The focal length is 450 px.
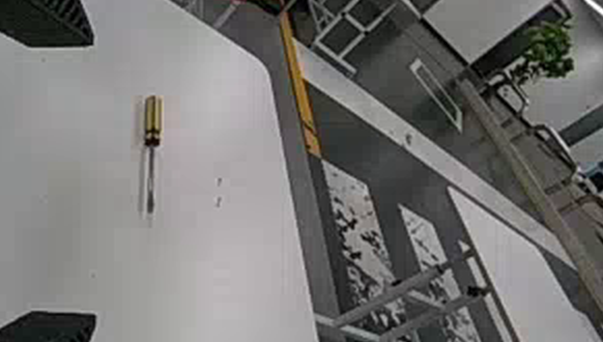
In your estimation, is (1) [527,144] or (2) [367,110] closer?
(2) [367,110]

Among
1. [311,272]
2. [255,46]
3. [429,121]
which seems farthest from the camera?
[429,121]

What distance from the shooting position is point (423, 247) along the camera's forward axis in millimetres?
2866

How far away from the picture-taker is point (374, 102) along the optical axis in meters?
3.982

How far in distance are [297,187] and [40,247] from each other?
1870mm

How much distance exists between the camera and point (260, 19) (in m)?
3.272

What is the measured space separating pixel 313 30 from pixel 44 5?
3951 millimetres

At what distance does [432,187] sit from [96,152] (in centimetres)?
344.1

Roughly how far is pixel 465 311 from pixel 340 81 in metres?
1.932

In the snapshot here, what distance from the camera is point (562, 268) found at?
523.3 centimetres

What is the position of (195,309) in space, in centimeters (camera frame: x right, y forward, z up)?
(-10.6, 43.8, -13.8)

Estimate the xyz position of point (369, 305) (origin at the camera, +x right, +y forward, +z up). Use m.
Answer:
(0.232, 1.574, -0.466)

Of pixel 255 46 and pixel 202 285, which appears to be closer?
pixel 202 285

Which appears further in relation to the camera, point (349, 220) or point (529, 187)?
point (529, 187)

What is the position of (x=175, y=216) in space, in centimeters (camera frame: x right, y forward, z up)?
(-14.2, 49.3, -5.1)

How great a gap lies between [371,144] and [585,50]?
6.403 meters

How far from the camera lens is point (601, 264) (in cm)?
606.3

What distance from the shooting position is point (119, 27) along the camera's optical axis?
2.081ft

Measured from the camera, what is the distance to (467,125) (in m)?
6.320

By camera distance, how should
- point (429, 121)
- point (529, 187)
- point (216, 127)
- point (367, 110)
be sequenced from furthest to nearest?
point (529, 187)
point (429, 121)
point (367, 110)
point (216, 127)

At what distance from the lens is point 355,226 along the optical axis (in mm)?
2398

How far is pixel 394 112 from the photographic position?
422.8 centimetres

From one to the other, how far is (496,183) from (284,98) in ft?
12.000
